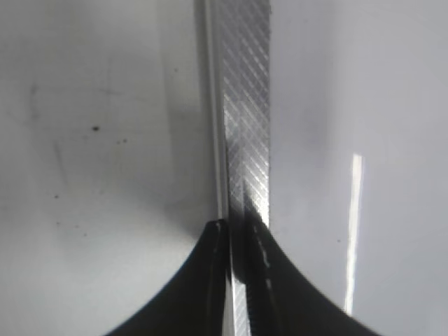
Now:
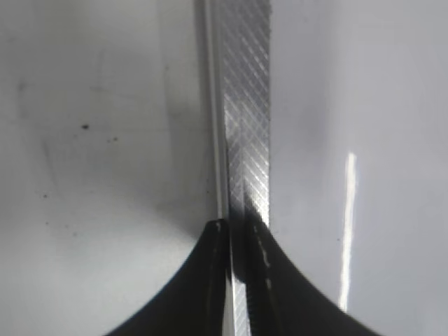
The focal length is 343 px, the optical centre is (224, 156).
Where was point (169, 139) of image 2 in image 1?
[175, 142]
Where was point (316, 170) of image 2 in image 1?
[318, 174]
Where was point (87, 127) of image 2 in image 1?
[97, 128]
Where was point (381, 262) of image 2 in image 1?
[381, 266]
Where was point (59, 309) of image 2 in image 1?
[63, 309]
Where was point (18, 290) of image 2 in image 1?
[24, 289]
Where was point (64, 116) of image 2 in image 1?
[73, 118]
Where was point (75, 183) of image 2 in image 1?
[82, 183]
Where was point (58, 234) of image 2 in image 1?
[64, 234]
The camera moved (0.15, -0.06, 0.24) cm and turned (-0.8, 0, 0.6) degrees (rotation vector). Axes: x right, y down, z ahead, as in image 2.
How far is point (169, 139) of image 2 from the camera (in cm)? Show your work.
Match in image 1: (175, 142)
Lens distortion: small
Corrected for the turn = (175, 142) rotated by (0.8, 0, -0.6) degrees = (175, 138)
Parallax in x = 175 - 169 = 6 px, too small to triangulate
Estimated depth ≈ 11.3 cm
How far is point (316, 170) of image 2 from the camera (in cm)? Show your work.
Match in image 1: (318, 174)
Lens distortion: small
Corrected for the turn = (318, 174) rotated by (0.8, 0, -0.6) degrees = (318, 168)
Parallax in x = 318 - 316 = 2 px, too small to triangulate
Estimated depth ≈ 12.6 cm
